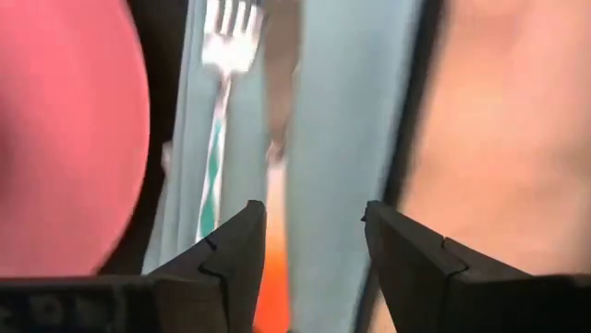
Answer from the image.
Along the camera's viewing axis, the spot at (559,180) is 0.17 m out.
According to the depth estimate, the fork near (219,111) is 0.17 m from the camera.
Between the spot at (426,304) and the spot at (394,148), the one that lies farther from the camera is the spot at (394,148).
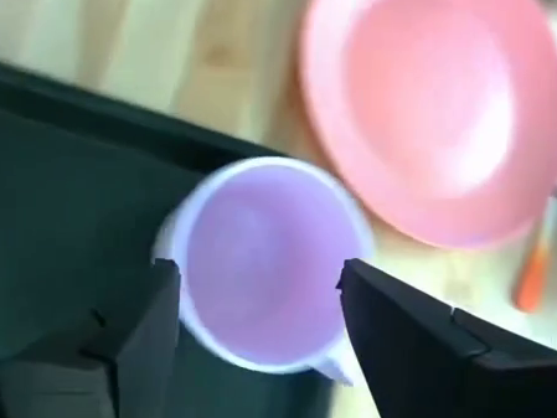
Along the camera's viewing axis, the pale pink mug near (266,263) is 0.24 m out.
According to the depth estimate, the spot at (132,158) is 0.23 m from the camera.
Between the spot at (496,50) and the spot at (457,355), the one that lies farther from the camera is the spot at (496,50).
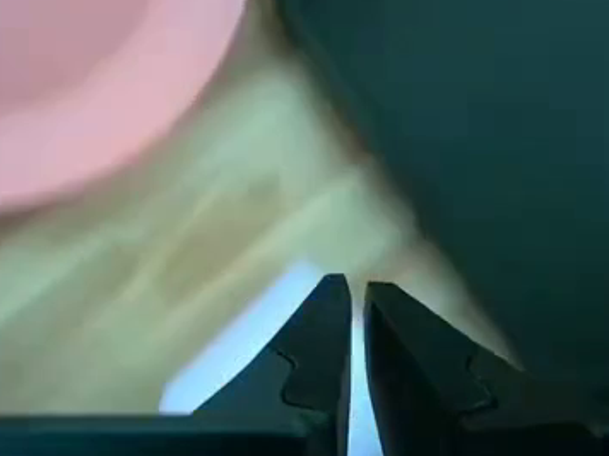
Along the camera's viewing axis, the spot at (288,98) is 0.27 m out.
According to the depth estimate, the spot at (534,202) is 0.31 m from the camera.
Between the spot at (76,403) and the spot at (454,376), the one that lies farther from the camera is the spot at (76,403).
